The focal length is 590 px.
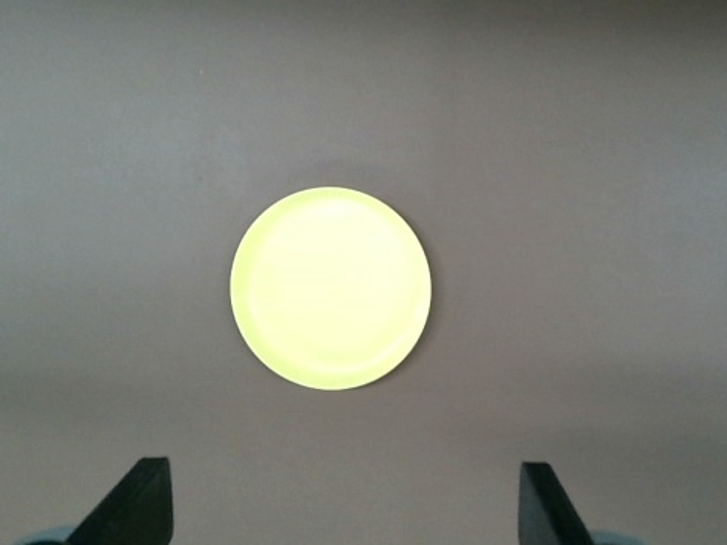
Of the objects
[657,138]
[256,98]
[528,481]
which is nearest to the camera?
[528,481]

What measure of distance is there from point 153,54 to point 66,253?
0.213 m

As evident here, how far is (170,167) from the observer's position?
57.7cm

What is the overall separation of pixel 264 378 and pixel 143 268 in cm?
16.0

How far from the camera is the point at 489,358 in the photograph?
546mm

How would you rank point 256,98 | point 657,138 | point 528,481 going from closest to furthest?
point 528,481, point 657,138, point 256,98

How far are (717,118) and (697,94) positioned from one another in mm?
28

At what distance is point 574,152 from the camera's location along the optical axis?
1.726ft

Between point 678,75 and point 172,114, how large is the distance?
0.471m

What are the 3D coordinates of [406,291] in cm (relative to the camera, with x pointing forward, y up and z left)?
(54.7, -1.7, -4.0)

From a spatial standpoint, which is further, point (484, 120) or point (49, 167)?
point (49, 167)

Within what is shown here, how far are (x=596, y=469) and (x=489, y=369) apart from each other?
134 mm

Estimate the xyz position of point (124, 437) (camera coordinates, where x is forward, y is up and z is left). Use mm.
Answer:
(597, -162, 235)

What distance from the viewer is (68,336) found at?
1.966 feet

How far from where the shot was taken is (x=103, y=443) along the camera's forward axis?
60.0cm

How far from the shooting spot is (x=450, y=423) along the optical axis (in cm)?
55.3

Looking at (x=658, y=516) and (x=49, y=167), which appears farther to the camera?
(x=49, y=167)

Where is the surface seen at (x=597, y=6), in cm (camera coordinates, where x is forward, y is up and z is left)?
(51.7, 24.0, -21.1)

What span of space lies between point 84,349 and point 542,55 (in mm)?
521

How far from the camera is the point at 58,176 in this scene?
0.593 meters

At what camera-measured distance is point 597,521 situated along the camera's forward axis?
1.769 ft

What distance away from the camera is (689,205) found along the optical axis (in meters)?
0.515

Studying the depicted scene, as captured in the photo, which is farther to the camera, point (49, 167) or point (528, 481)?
point (49, 167)
